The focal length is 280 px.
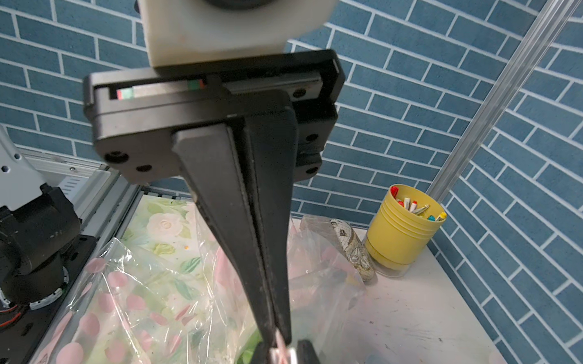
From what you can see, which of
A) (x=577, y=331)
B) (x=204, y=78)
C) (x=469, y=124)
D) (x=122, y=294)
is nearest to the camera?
(x=204, y=78)

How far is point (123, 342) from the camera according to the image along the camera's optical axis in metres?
0.328

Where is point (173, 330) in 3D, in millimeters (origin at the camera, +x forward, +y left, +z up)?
(350, 157, -184)

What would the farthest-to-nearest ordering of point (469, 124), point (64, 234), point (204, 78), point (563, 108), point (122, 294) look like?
point (469, 124) → point (563, 108) → point (122, 294) → point (64, 234) → point (204, 78)

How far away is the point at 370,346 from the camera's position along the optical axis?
1.511 ft

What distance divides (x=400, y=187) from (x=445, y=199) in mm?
215

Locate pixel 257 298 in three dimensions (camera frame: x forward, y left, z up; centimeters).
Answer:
(9.2, 1.2, -3.8)

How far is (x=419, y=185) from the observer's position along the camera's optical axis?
0.750 metres

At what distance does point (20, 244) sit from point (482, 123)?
2.720 feet

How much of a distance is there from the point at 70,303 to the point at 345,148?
0.576 meters

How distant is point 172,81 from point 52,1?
22.17 inches

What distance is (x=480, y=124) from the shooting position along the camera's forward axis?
0.658m

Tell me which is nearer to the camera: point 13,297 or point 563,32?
point 13,297

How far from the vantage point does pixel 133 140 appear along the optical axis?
0.299 ft

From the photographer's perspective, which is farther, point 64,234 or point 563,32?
point 563,32

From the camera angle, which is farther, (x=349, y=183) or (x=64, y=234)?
(x=349, y=183)

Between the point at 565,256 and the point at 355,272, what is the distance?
34.4cm

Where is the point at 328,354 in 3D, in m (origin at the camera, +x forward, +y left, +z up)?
(0.423, -0.057, -0.252)

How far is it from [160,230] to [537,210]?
2.327 feet

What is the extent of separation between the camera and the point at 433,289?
24.61 inches

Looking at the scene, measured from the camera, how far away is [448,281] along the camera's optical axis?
0.658 meters

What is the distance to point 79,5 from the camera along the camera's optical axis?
1.517 ft

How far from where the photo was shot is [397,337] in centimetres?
49.3
